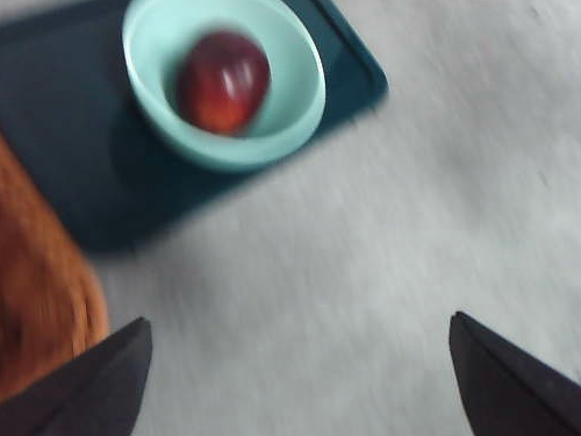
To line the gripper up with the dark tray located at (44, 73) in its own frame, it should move 16.2 centimeters to the left and 3.1 centimeters up.
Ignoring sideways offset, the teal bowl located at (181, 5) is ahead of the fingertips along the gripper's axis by 25.9 centimeters.
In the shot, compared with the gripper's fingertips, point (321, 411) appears lower.
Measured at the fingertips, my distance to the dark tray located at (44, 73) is 28.5 centimeters.
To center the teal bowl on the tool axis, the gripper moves 7.9 centimeters to the left and 7.1 centimeters up.
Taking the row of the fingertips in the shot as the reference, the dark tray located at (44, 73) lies above it.
